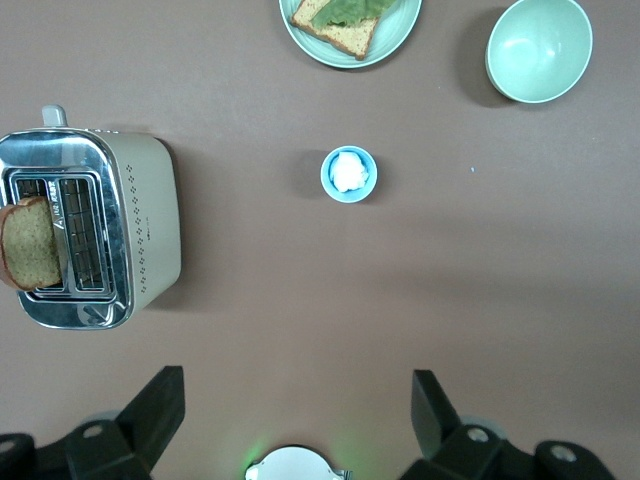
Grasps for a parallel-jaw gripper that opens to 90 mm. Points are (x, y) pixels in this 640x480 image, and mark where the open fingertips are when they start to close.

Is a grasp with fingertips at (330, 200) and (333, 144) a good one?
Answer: Yes

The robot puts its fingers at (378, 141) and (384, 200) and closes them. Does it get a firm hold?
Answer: No

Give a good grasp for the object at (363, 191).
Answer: [[320, 188], [379, 179]]

